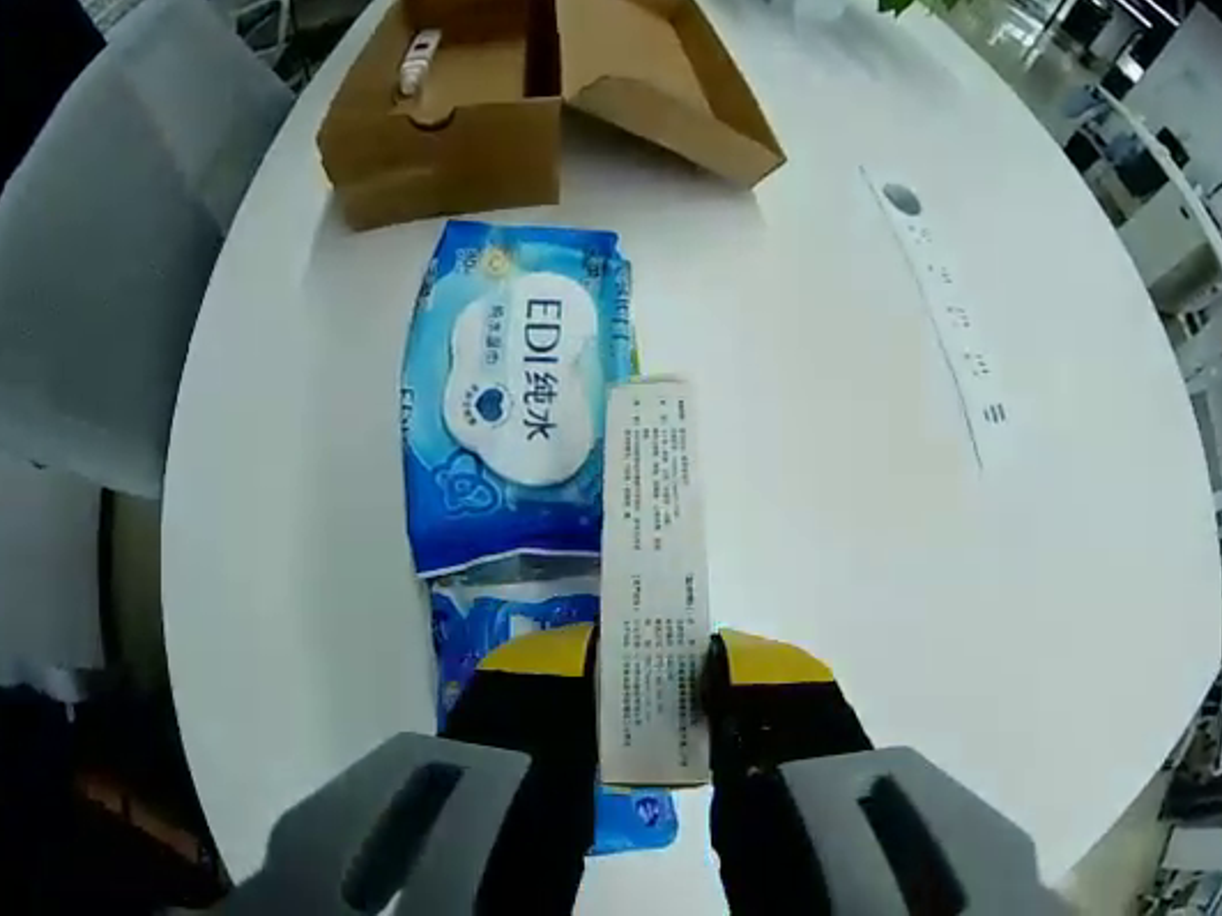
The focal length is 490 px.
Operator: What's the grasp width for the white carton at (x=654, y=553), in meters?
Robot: 0.025 m
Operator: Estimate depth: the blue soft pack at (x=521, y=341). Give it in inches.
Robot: 9.1 in
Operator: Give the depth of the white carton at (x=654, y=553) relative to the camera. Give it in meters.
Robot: 0.115 m
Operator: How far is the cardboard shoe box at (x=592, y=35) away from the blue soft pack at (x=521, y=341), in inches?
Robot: 10.3 in
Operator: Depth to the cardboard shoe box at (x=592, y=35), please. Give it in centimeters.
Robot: 29.5 cm
